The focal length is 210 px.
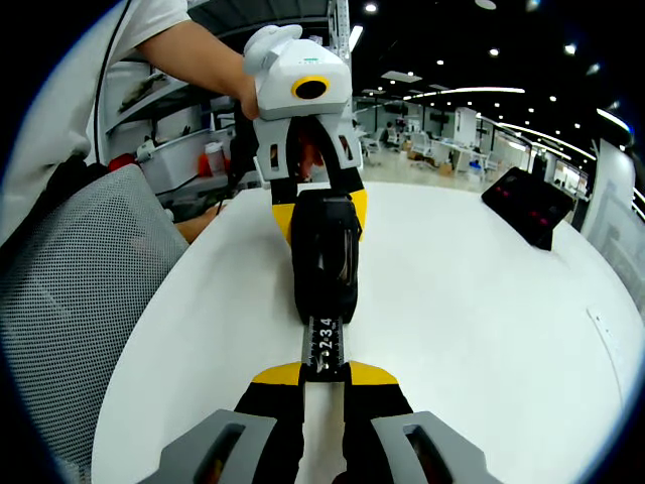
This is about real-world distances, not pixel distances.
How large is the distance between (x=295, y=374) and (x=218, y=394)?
0.075m

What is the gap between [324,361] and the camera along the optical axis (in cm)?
12.0

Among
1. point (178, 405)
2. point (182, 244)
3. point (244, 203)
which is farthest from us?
point (244, 203)

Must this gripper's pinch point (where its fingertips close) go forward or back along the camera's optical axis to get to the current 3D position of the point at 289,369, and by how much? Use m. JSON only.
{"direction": "back", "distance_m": 0.033}

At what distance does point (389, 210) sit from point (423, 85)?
6074mm

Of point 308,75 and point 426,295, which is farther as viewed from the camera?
point 426,295

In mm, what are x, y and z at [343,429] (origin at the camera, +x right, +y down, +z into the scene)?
(10, 102, 96)

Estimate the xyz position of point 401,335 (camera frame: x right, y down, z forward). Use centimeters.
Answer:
(5.9, 6.1, 15.0)

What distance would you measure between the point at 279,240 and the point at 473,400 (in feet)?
0.886

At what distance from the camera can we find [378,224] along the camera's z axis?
296 mm

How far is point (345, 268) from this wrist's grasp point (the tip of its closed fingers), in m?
0.056

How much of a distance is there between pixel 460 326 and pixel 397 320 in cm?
5.8

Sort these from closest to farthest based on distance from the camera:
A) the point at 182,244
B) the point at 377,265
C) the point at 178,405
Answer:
the point at 178,405 < the point at 377,265 < the point at 182,244

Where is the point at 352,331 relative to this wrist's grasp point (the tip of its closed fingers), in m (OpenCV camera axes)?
(0.017, -0.004, 0.032)

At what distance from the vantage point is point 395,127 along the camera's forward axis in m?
4.676

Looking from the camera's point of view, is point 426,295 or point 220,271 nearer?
point 426,295

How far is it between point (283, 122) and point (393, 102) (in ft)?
19.727

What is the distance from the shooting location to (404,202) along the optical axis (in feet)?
1.216

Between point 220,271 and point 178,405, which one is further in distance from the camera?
point 220,271

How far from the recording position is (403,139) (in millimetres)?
4524

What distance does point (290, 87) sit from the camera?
11.7 centimetres

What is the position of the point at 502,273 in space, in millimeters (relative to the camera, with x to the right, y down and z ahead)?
(217, 21, 195)

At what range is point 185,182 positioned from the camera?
0.972 meters

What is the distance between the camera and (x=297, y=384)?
0.080 meters

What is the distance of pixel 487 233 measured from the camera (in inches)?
10.81

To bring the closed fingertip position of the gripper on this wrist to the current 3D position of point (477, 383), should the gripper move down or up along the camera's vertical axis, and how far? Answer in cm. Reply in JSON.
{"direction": "down", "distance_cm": 3.0}

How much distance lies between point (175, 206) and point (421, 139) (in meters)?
4.549
